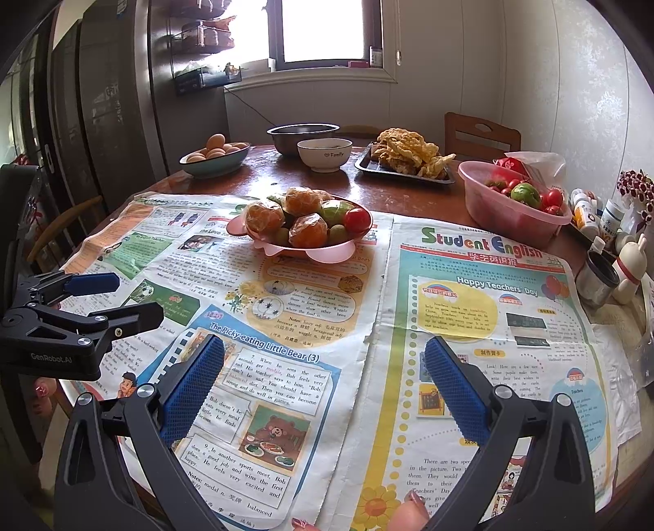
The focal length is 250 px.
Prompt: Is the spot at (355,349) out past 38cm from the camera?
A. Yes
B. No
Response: B

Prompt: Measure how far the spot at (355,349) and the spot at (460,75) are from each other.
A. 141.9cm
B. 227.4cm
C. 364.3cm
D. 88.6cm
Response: A

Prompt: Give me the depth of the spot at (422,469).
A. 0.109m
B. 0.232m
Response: A

